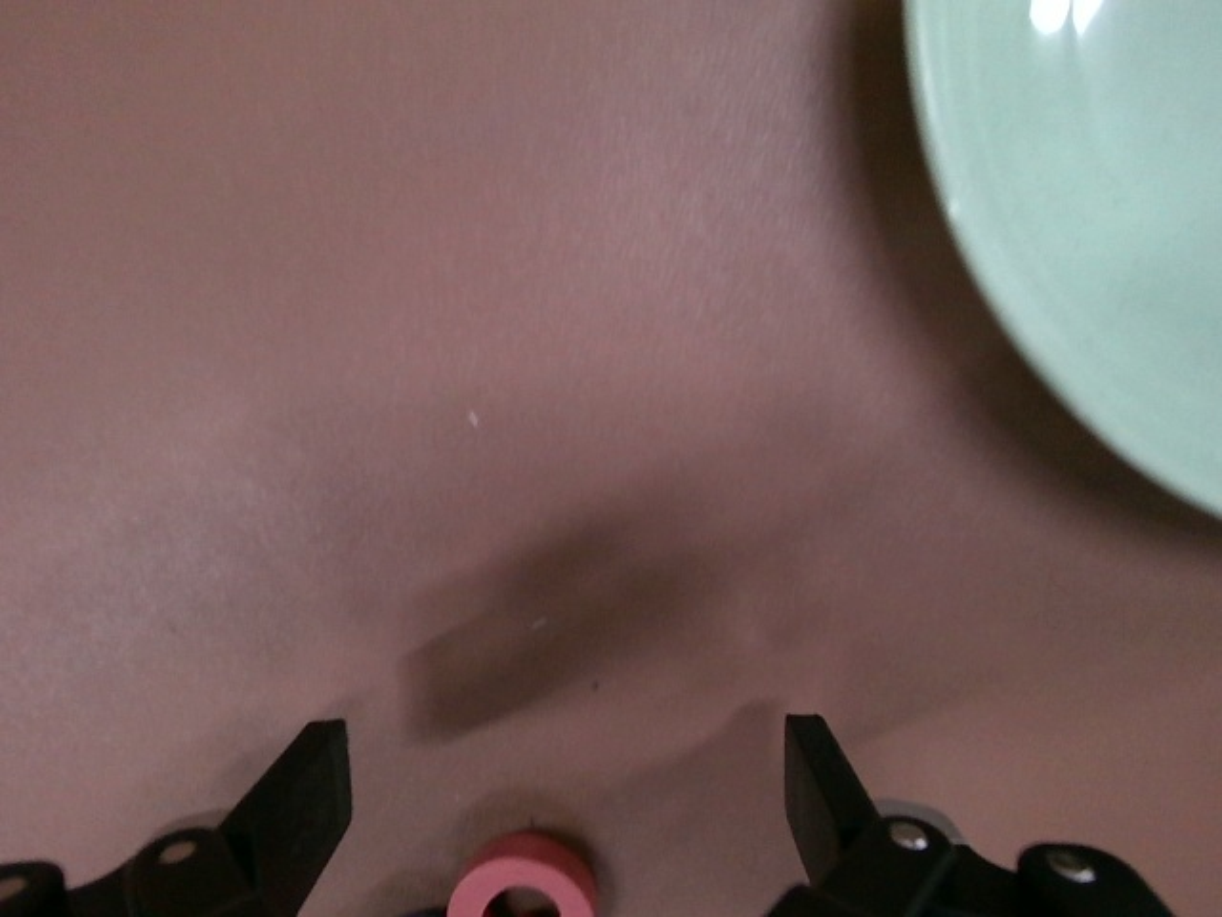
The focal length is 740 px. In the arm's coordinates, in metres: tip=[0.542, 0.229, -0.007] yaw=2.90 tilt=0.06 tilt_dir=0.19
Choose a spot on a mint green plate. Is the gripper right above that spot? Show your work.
Mint green plate: at (1072, 115)
Going straight down, the gripper lands at: (566, 730)
Offset right in the image ≈ 0.097 m
Offset up in the image ≈ 0.126 m
Image right, in the arm's axes = (cos(yaw), sin(yaw)) = (cos(2.90), sin(2.90)) = (-0.971, 0.239)
Image up, in the arm's axes = (-sin(yaw), cos(yaw)) = (-0.239, -0.971)
Move = offset right × image right + offset up × image up = 0.097 × (-0.971, 0.239) + 0.126 × (-0.239, -0.971) = (-0.124, -0.099) m
Goal = tip + move = (0.542, 0.229) + (-0.124, -0.099) = (0.418, 0.130) m
Distance to move = √((-0.124)² + (-0.099)²) = 0.159 m
Lined up (within 0.02 m)? 0.159 ≥ 0.02, so no
